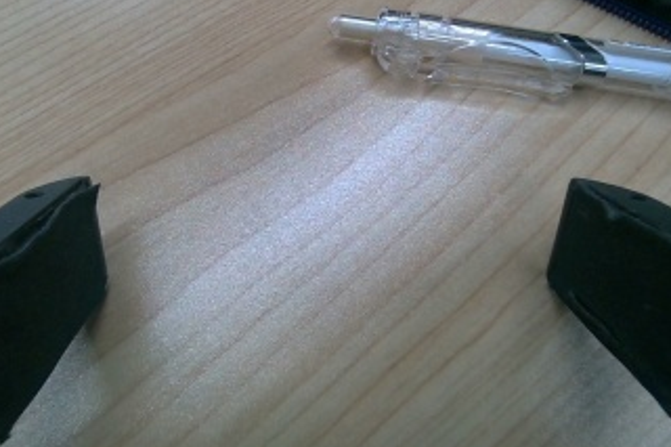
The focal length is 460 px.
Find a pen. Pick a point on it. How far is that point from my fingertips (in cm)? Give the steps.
Where the fingertips would meet: at (338, 209), depth ≈ 11.2 cm
Pen: at (456, 51), depth ≈ 11.2 cm
Forward = object depth - fingertip depth = 11.2 - 11.2 = 0.0 cm
Right of the fingertips ≈ 2.9 cm
Down from the fingertips ≈ -3.9 cm
Distance = √(forward² + right² + down²) = √(0.0² + 2.9² + (-3.9)²) = 4.9 cm
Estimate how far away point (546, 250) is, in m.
0.100
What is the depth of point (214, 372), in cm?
9.0
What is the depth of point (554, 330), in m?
0.094
